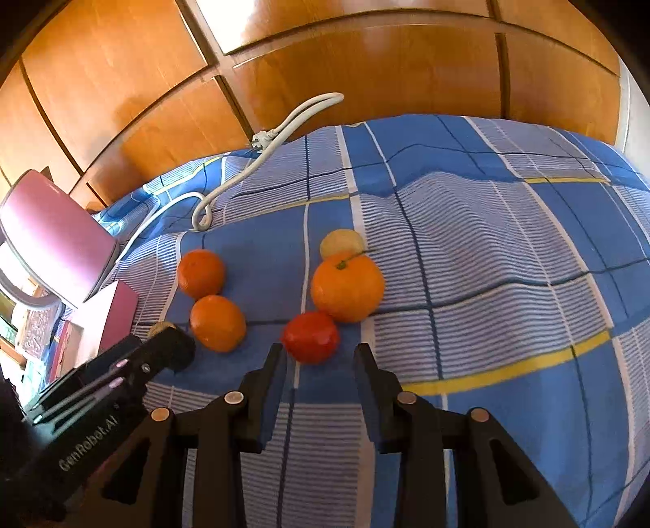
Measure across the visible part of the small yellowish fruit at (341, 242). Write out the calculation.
Physical span ≈ 2.8 cm
Edge pixels: (320, 246), (361, 239)
Apparent span = √((361 − 320)² + (246 − 239)²) = 42 px
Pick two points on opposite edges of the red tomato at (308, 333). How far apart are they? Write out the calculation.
Physical span ≈ 2.7 cm
Edge pixels: (298, 315), (324, 360)
Apparent span = √((324 − 298)² + (360 − 315)²) = 52 px
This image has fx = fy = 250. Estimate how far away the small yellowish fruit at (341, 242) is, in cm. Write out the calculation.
Distance = focal length × physical span ÷ apparent span = 250 × 2.8 ÷ 42 = 16.7 cm
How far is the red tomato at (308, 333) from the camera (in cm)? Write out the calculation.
Distance = focal length × physical span ÷ apparent span = 250 × 2.7 ÷ 52 = 13.0 cm
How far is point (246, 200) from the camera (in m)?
0.25
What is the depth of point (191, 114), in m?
0.27
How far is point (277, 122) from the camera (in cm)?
29.6
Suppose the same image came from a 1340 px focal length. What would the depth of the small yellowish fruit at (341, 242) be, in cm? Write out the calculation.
Distance = focal length × physical span ÷ apparent span = 1340 × 2.8 ÷ 42 = 89.3 cm
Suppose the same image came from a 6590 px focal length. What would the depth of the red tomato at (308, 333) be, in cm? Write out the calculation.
Distance = focal length × physical span ÷ apparent span = 6590 × 2.7 ÷ 52 = 342.2 cm
